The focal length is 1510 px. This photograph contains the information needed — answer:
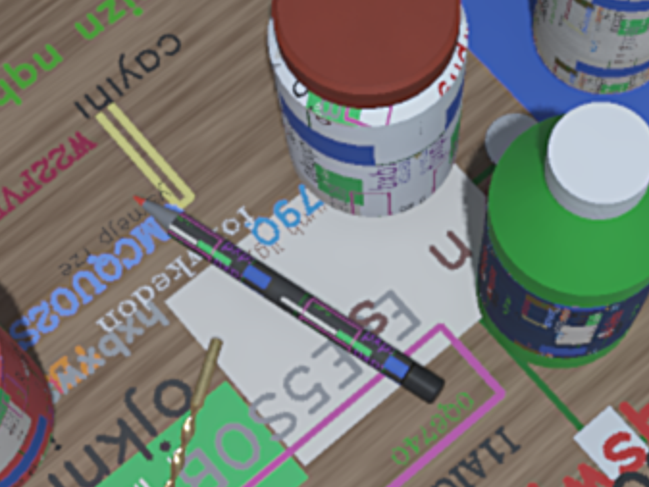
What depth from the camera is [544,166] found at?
1.418 ft

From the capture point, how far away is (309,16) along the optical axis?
456mm

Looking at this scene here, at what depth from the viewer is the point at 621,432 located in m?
0.519

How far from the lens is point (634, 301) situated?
466mm

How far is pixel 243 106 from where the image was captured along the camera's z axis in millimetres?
566

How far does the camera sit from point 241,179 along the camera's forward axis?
0.557 metres

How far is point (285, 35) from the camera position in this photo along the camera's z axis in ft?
1.490

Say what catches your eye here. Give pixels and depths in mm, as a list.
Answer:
- bottle (576,235): 430 mm
- jar (368,66): 450 mm
